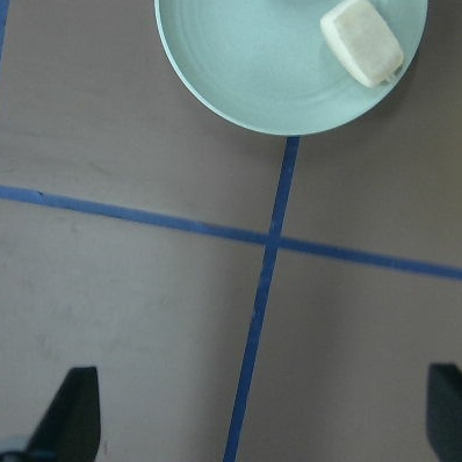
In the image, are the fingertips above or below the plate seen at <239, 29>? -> Below.
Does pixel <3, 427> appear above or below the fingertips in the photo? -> Below.
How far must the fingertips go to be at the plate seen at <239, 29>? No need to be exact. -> 31 centimetres.
